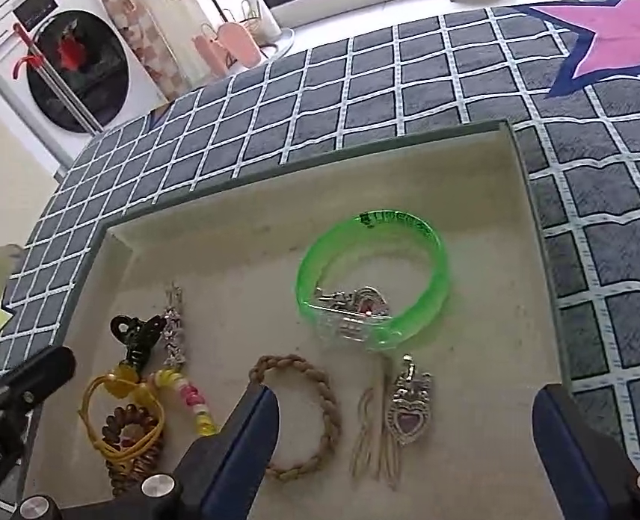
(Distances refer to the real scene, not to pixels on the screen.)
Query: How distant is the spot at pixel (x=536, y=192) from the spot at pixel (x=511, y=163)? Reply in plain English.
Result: About 22 mm.
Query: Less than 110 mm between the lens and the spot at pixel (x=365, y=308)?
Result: no
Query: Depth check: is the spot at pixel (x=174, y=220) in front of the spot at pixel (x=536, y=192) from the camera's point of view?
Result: no
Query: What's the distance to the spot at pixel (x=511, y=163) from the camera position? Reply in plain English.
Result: Roughly 209 mm from the viewpoint.
